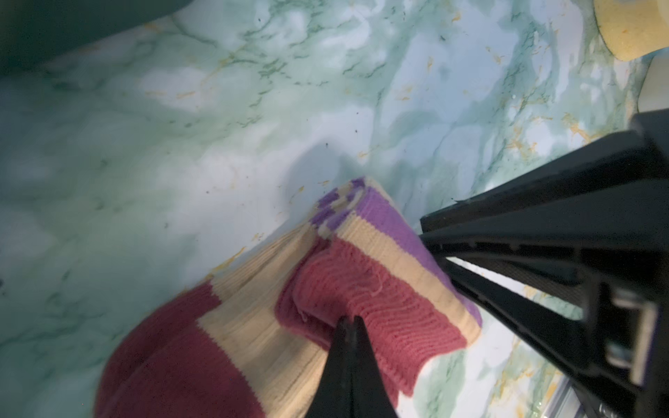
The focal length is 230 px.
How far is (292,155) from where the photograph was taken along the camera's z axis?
0.11 m

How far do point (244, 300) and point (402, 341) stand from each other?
67 millimetres

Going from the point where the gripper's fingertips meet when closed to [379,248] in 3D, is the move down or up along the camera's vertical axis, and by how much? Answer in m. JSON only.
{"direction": "up", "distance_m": 0.033}

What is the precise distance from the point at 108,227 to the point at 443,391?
0.19 metres

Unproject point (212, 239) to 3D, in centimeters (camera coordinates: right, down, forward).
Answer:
(-5.7, 1.8, 9.8)

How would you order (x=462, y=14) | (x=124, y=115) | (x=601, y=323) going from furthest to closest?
(x=462, y=14) > (x=124, y=115) > (x=601, y=323)

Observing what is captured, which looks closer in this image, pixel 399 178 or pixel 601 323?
pixel 601 323

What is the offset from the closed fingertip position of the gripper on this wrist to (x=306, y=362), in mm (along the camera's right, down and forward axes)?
(-17, 19, 8)

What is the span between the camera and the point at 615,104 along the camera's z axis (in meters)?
0.23

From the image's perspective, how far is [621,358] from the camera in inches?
2.48

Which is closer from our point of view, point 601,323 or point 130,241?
point 601,323

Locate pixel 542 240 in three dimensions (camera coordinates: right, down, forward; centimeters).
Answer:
(5.3, 1.2, 6.4)

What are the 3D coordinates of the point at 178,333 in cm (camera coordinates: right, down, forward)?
(-6.2, 4.8, 8.5)

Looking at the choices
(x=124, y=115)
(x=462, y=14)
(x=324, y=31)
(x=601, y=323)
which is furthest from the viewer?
(x=462, y=14)

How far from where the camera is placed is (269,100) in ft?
0.35

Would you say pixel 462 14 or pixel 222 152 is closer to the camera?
pixel 222 152

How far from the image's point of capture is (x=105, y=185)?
0.280ft

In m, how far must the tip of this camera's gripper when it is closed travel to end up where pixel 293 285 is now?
0.03

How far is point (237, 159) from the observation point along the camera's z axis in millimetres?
102

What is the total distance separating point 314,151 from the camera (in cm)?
11.5

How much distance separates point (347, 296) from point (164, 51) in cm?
11.5

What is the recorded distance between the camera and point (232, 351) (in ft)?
0.30

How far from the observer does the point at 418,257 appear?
0.09 meters

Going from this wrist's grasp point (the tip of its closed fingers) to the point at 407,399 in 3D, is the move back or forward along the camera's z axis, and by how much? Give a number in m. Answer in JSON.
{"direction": "forward", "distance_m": 0.040}

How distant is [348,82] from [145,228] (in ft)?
0.35

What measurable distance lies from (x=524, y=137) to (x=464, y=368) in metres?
0.16

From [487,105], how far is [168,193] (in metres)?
0.19
